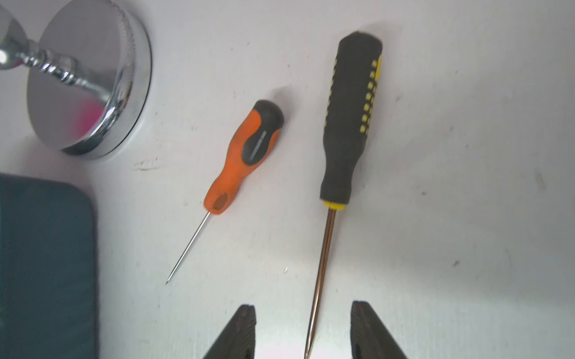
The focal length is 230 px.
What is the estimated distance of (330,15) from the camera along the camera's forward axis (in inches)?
6.40

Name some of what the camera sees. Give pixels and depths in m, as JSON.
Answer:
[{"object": "black-and-yellow screwdriver", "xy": [348, 124], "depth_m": 0.126}]

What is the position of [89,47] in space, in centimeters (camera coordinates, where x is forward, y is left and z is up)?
(21.6, 18.6, 11.6)

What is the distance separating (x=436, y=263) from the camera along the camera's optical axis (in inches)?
5.08

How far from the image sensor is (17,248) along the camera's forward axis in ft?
0.514

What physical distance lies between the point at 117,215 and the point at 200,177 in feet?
0.317

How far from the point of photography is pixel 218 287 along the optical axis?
0.173m

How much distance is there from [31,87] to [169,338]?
0.279m

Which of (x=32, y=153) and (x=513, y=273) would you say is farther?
(x=32, y=153)

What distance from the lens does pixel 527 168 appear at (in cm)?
11.9

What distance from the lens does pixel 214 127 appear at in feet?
0.616

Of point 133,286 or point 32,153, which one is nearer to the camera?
point 133,286

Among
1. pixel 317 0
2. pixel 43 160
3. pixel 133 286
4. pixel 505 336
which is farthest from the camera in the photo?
pixel 43 160

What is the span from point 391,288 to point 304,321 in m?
0.058

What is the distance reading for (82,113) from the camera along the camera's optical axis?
0.211 m

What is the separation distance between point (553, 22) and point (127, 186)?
0.314 m

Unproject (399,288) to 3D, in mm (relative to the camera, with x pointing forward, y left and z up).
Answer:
(134, -65, -59)

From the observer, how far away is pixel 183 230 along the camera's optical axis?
18.9 cm
